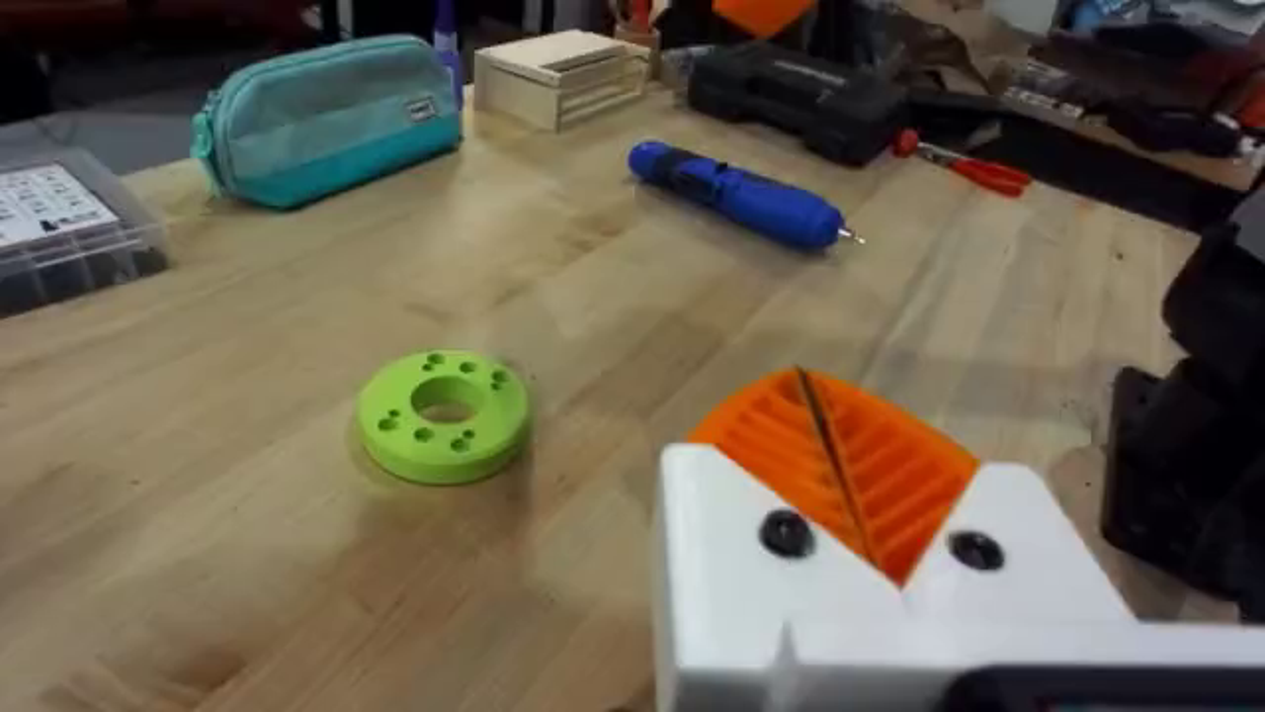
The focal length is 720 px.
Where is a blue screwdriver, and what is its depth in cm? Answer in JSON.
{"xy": [742, 194], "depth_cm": 62.8}
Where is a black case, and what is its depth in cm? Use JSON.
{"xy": [811, 89], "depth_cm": 80.8}
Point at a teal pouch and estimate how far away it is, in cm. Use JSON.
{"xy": [325, 119], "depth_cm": 56.5}
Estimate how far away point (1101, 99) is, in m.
1.411
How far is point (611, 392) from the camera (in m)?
0.440
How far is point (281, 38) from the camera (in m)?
2.756
